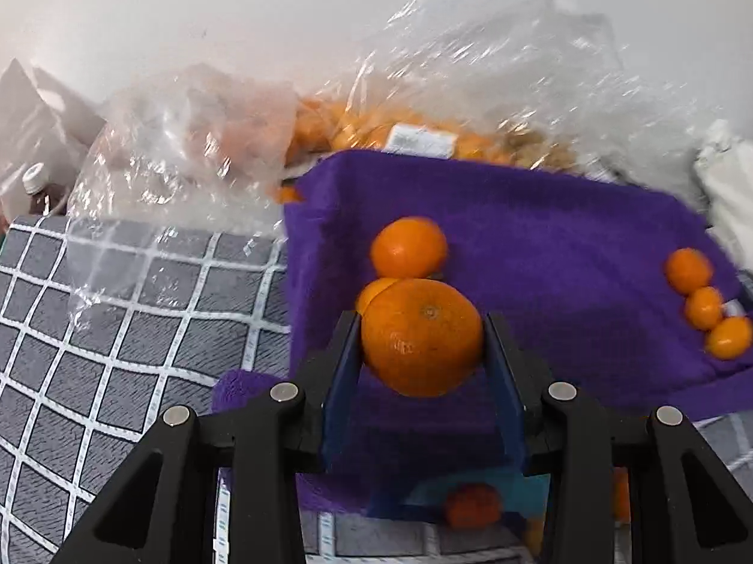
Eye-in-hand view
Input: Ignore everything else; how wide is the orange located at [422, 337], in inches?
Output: About 1.4 in
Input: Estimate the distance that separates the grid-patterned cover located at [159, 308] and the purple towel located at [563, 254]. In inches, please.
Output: About 10.9 in
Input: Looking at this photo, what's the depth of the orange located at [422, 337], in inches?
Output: About 4.0 in
